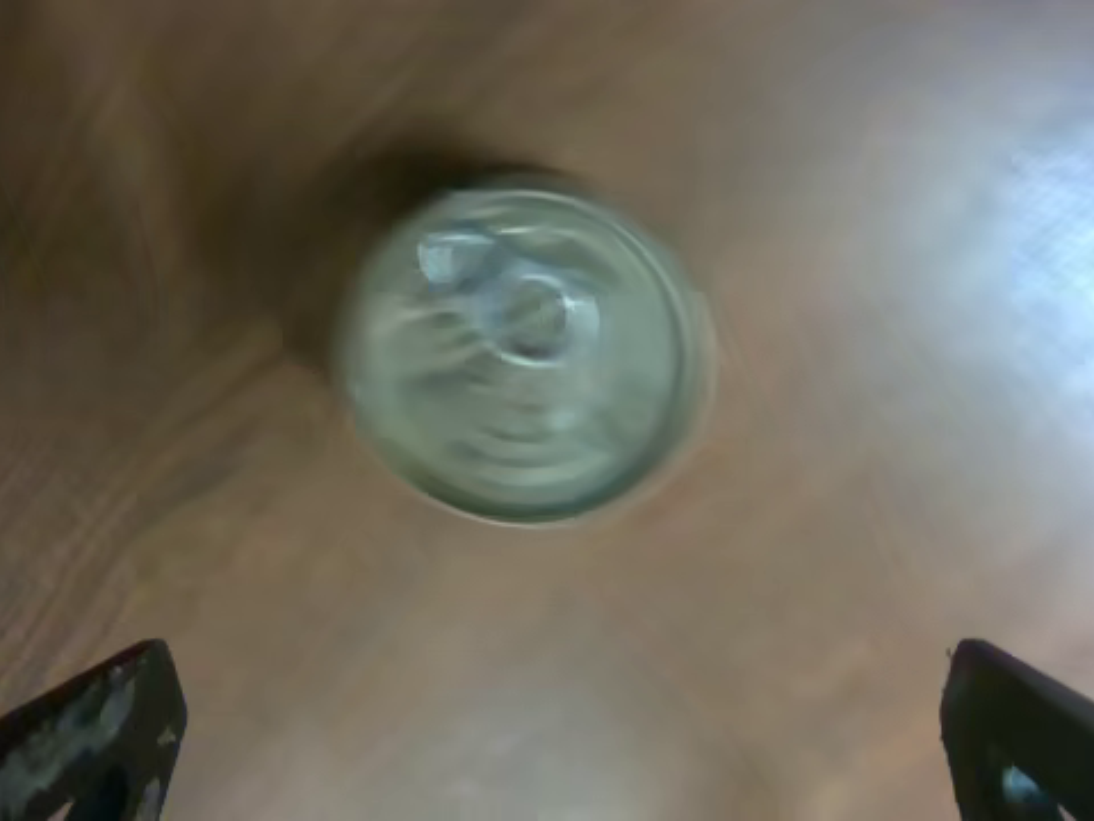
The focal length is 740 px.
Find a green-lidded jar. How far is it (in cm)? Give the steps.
Pixel: (525, 352)
Edges: (386, 241), (660, 465)
Size in pixels = sqrt((660 - 386)^2 + (465 - 241)^2) = 354 px
Physical size: about 7.5 cm
Distance from the camera = focal length * physical size / size in pixels = 740 * 7.5 / 354 = 15.7 cm
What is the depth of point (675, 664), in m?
0.232
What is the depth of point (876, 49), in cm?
15.9
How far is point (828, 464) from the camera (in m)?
0.201
